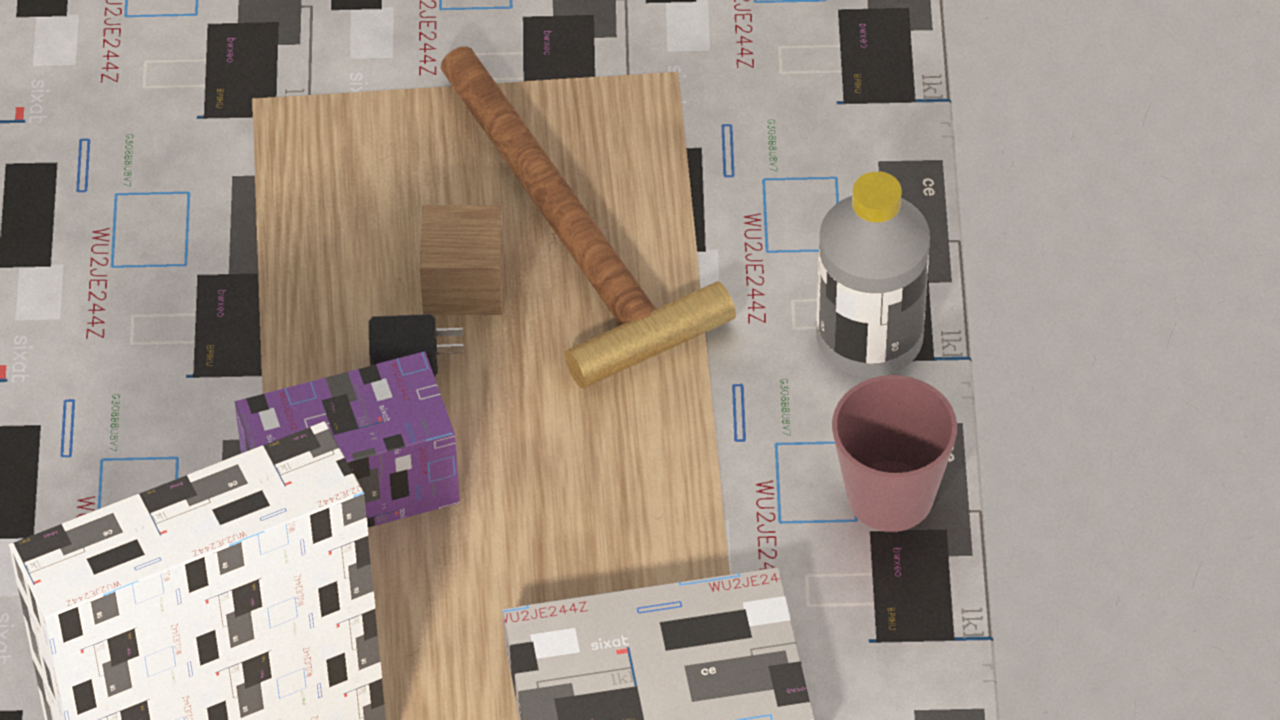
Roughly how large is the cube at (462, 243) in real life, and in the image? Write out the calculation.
True size ≈ 7.0 cm
Edge pixels: (462, 205), (462, 314)
Size in the image = 314 − 205 = 109 px
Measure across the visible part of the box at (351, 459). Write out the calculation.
True size ≈ 9.8 cm
Edge pixels: (330, 376), (369, 526)
Size in the image = √((369 − 330)² + (526 − 376)²) = 155 px
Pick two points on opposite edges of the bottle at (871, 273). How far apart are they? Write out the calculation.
True size ≈ 6.8 cm
Edge pixels: (818, 271), (927, 276)
Size in the image = √((927 − 818)² + (276 − 271)²) = 109 px
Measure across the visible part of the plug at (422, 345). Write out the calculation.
True size ≈ 6.0 cm
Edge pixels: (369, 345), (463, 345)
Size in the image = 463 − 369 = 94 px
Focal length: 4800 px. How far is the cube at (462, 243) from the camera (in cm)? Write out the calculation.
Depth = focal length × true size / size in the image = 4800 × 7.0 / 109 = 308.3 cm
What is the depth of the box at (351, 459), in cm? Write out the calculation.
Depth = focal length × true size / size in the image = 4800 × 9.8 / 155 = 303.5 cm
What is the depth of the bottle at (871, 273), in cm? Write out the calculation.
Depth = focal length × true size / size in the image = 4800 × 6.8 / 109 = 299.4 cm
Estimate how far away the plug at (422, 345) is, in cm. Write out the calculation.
Depth = focal length × true size / size in the image = 4800 × 6.0 / 94 = 306.4 cm
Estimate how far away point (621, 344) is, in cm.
302.5
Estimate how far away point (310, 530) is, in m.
2.651
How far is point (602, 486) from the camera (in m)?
2.992
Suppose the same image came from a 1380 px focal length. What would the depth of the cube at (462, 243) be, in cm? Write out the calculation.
Depth = focal length × true size / size in the image = 1380 × 7.0 / 109 = 88.6 cm
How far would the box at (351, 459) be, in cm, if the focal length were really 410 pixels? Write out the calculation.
Depth = focal length × true size / size in the image = 410 × 9.8 / 155 = 25.9 cm
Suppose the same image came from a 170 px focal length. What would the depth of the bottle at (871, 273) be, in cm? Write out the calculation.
Depth = focal length × true size / size in the image = 170 × 6.8 / 109 = 10.6 cm
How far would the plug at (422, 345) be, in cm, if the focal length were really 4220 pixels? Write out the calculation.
Depth = focal length × true size / size in the image = 4220 × 6.0 / 94 = 269.4 cm
